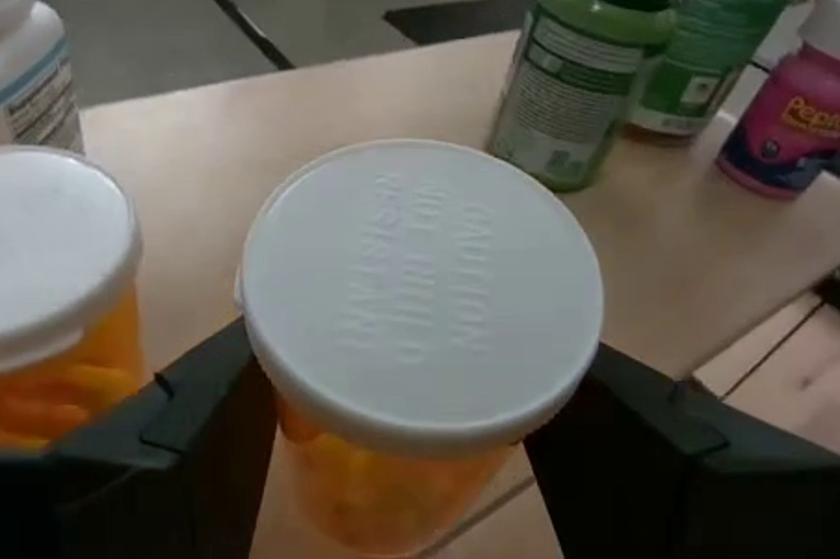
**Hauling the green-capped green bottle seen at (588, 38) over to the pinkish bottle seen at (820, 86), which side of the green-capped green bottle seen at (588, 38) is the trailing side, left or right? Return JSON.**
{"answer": "left"}

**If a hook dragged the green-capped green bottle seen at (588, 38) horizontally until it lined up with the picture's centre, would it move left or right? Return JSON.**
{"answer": "left"}

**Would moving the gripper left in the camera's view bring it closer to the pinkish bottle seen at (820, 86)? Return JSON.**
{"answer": "no"}

